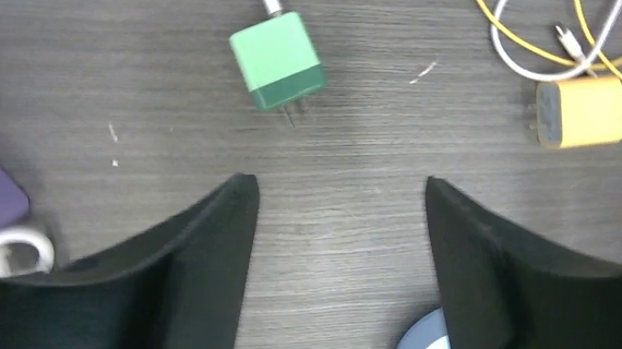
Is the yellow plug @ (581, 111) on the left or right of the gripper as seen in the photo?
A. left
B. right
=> B. right
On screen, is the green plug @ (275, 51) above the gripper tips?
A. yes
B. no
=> A. yes
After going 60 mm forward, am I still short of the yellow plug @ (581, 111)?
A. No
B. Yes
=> B. Yes
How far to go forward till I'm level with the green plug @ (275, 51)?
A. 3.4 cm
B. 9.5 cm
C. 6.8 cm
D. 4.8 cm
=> B. 9.5 cm
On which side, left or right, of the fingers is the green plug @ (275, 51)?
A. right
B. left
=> B. left
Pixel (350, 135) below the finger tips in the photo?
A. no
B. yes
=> A. no
